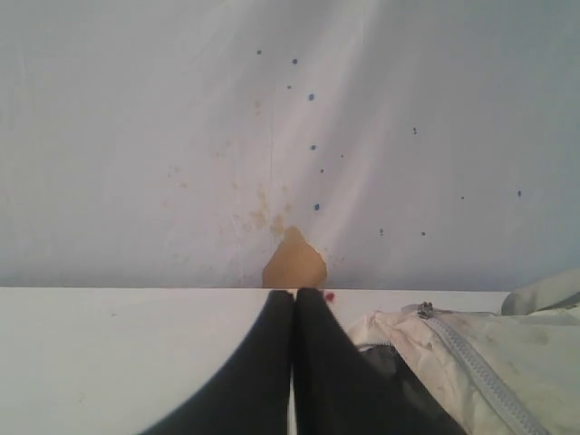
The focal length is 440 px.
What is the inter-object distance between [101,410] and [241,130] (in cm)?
44.9

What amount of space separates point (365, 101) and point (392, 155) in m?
0.101

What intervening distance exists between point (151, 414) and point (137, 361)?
108mm

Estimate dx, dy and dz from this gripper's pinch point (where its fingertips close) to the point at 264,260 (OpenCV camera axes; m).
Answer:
(-0.045, 0.081, 0.677)

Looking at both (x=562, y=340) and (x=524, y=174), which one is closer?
(x=562, y=340)

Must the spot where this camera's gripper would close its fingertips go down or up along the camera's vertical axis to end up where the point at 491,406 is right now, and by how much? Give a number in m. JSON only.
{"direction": "down", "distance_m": 0.112}

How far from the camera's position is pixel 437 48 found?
70.3 centimetres

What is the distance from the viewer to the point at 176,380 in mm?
516

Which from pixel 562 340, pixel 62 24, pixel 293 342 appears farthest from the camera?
pixel 62 24

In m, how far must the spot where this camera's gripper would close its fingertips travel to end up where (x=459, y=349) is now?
0.271

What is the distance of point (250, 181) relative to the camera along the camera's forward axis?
0.764 m

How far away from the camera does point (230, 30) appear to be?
710mm

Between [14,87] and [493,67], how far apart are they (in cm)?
76.5

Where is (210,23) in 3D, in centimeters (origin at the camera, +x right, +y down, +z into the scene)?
(-12.2, -27.5, 70.7)

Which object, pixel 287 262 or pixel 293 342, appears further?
pixel 287 262

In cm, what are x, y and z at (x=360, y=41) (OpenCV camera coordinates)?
(11.3, -24.6, 70.4)

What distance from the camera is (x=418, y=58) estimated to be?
2.322ft

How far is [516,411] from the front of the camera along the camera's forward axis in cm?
30.4

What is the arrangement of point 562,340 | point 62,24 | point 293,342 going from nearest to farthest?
point 293,342 → point 562,340 → point 62,24

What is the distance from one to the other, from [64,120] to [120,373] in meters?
0.431

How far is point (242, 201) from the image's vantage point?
0.772m

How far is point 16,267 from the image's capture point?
80.6 centimetres

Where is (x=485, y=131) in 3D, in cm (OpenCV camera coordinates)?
(32.3, -10.8, 73.7)

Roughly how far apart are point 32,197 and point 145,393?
45.2 cm

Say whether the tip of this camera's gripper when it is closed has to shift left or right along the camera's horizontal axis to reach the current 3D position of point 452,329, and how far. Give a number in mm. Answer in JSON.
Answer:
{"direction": "right", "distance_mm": 130}

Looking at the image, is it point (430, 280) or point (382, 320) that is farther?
point (430, 280)

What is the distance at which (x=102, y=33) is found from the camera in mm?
707
